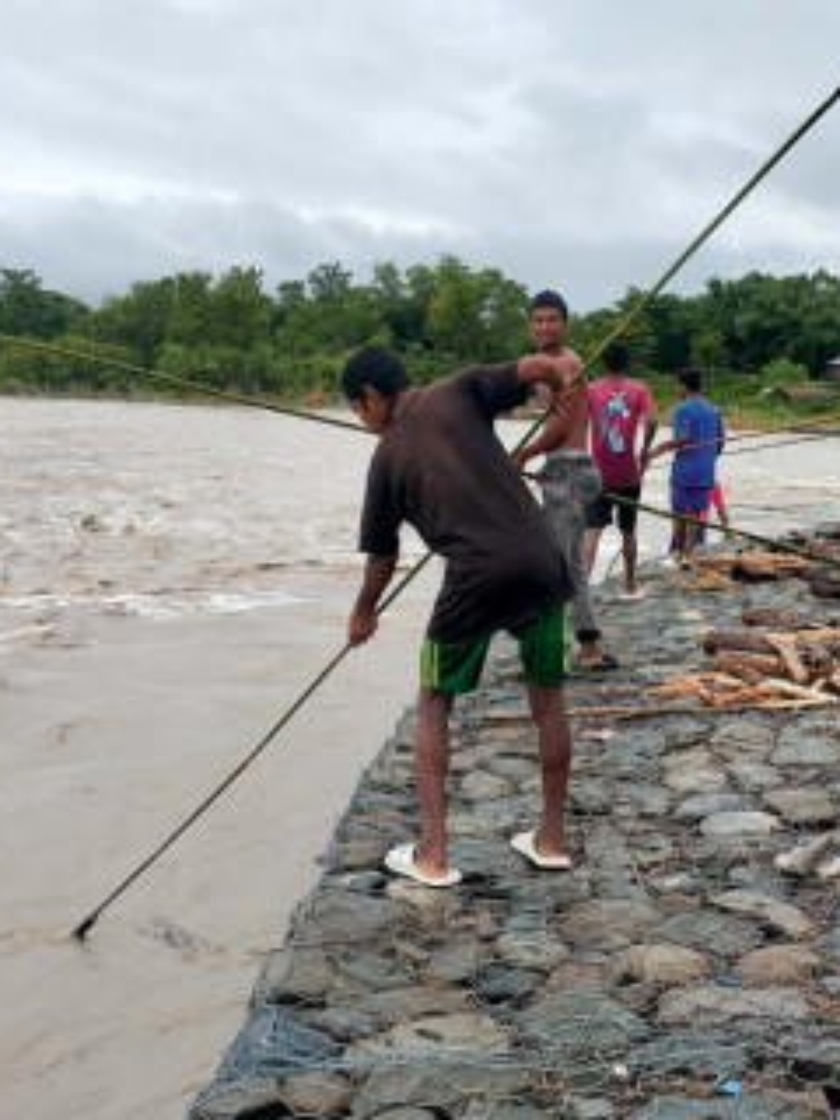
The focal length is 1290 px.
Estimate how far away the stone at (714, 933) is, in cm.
351.9
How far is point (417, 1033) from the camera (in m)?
3.02
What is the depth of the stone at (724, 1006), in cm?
308.0
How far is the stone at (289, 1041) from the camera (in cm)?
299.0
